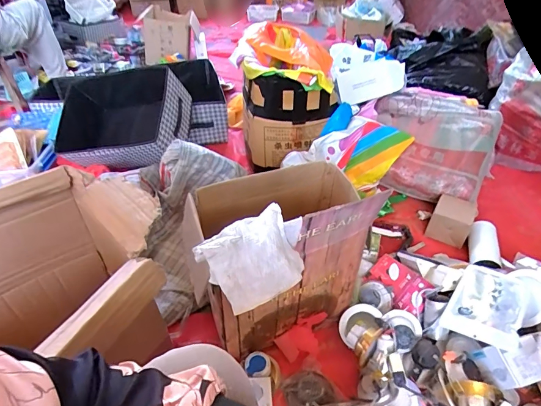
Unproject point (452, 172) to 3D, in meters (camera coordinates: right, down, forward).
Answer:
(0.579, -0.096, 1.153)

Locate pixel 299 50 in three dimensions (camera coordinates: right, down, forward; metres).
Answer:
(0.103, -0.536, 1.275)

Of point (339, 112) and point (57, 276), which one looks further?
point (339, 112)

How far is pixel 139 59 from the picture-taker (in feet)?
8.172

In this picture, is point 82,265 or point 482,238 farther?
point 482,238

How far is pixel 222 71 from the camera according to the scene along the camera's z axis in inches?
90.30

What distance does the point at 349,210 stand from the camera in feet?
1.924

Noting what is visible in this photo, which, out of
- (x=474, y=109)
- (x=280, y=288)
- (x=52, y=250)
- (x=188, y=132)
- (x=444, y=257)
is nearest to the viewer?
(x=280, y=288)

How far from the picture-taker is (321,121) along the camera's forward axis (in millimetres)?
1230

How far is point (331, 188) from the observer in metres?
0.855

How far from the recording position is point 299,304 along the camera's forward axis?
736 mm

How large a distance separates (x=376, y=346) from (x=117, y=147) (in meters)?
1.026

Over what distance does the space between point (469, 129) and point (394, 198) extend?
32.9 centimetres

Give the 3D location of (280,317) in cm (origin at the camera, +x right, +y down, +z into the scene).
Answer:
(2.0, 23.6, 74.9)

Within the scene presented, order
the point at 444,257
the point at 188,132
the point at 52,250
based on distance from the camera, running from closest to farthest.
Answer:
the point at 52,250, the point at 444,257, the point at 188,132

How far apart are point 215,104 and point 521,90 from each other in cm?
113.0

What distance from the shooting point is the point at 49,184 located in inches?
25.53

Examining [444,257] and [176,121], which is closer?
[444,257]

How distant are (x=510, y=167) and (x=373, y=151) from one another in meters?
0.638

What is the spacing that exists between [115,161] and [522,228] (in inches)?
55.58

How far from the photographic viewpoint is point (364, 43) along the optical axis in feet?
7.277

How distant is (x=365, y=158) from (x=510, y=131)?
1.965 feet

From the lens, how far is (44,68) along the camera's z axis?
233.7 cm
